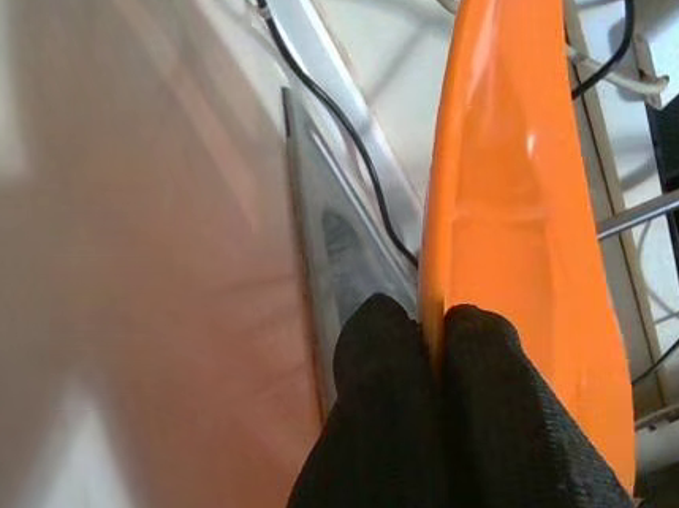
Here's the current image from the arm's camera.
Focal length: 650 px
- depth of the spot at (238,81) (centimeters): 31.0
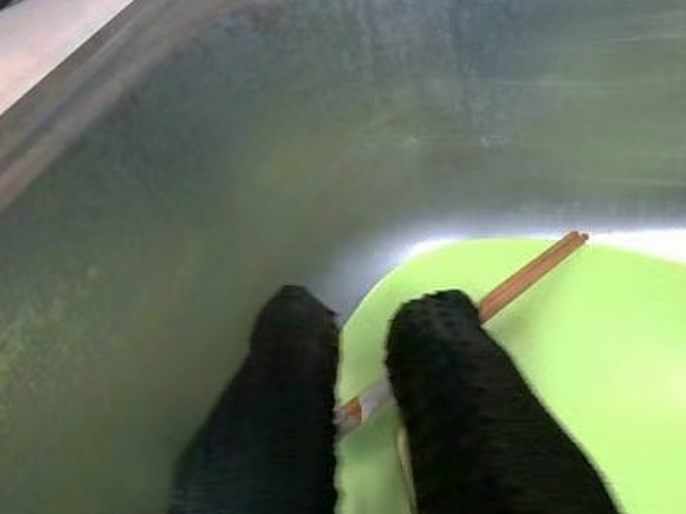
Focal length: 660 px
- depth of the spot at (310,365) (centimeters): 7.9
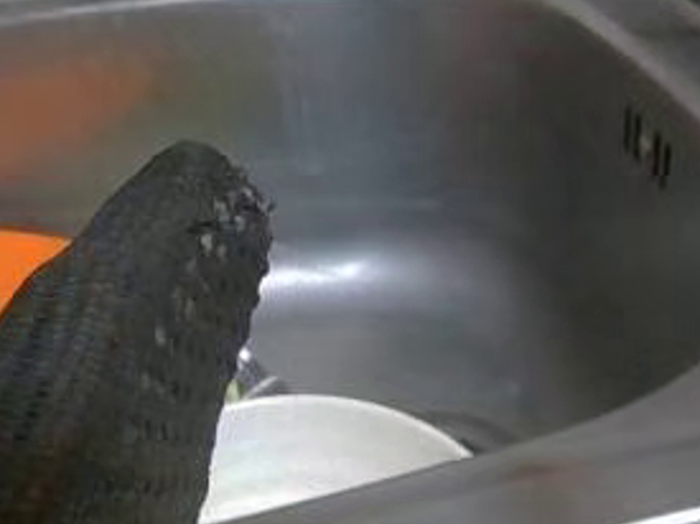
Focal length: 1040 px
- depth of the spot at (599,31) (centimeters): 42.1
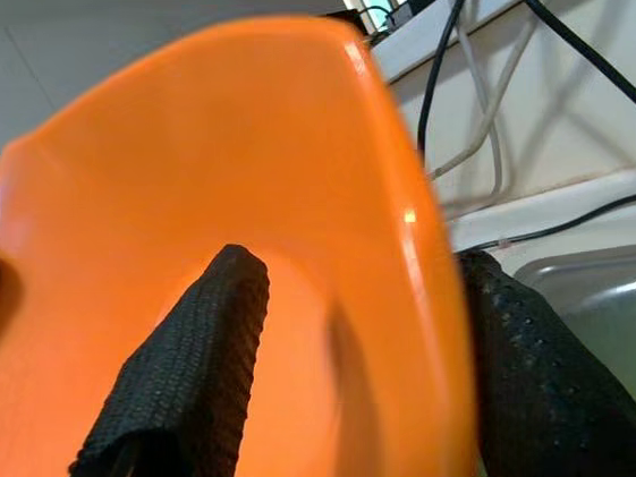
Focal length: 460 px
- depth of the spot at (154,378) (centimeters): 6.2
